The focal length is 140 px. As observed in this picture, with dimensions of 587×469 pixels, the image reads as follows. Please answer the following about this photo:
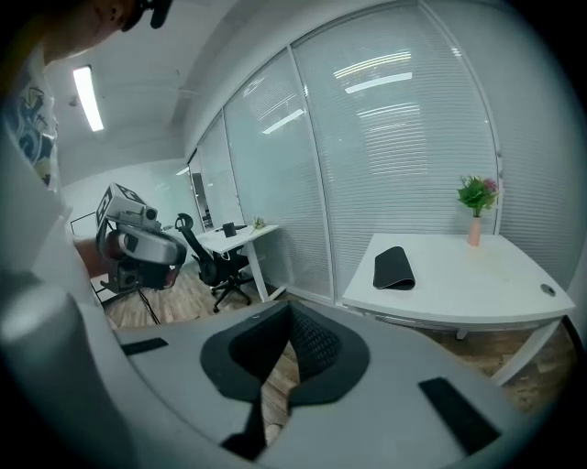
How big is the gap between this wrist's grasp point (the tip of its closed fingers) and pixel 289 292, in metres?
1.604

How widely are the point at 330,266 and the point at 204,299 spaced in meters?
1.747

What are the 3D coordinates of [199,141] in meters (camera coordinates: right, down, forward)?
(-1.806, -1.749, 2.073)

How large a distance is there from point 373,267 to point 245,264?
4.846 ft

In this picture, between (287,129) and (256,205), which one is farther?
(256,205)

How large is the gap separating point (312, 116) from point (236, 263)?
1.580 metres

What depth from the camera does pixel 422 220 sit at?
24.55 inches

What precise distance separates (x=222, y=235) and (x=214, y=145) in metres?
1.504

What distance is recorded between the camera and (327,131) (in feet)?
2.647

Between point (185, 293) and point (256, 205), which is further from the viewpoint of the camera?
point (185, 293)

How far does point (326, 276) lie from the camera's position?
118.2 centimetres

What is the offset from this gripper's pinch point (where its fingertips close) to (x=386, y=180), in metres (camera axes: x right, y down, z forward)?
(0.553, -0.357, 0.592)

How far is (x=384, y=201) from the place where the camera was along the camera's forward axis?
74.1cm

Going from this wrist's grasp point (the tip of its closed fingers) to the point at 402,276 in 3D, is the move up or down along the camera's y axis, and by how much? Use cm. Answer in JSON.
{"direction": "down", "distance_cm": 7.3}

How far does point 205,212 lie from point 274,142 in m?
3.040

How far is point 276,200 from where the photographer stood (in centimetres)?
128.1

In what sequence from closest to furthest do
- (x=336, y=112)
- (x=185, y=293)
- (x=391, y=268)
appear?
(x=391, y=268) < (x=336, y=112) < (x=185, y=293)

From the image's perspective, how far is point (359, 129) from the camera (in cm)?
68.6

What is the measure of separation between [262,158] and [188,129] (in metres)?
2.925

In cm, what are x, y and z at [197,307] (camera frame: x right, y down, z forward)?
(-126.6, 99.0, 148.3)

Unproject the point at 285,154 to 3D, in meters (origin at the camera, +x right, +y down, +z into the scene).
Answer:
(-0.067, -0.654, 1.068)

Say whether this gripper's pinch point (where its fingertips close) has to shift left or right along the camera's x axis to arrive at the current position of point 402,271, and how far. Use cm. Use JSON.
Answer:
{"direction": "right", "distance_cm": 33.4}

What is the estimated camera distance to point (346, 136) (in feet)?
2.458

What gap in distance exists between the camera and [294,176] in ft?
3.542

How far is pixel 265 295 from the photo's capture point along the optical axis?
135.8 cm

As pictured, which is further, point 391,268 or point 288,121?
point 288,121

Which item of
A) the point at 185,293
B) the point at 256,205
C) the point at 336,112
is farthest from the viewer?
the point at 185,293
